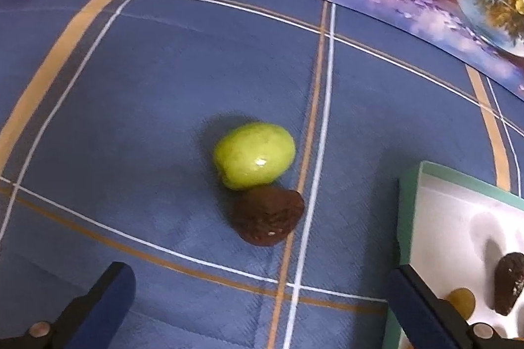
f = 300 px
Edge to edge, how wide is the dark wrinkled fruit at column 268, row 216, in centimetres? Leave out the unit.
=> 4.4
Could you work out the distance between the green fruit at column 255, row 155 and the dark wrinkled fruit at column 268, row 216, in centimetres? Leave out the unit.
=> 3.5
